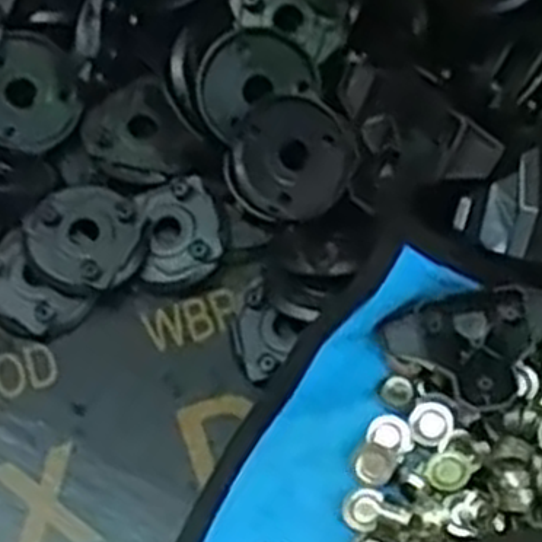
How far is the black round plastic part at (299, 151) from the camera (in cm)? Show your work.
Edges: (226, 159), (357, 159)
Physical size ≈ 4.6 cm
Size in pixels = 357 - 226 = 131 px
Focal length ≈ 1090 px
Depth = focal length · physical size / size in pixels = 1090 · 4.6 / 131 = 38.3 cm
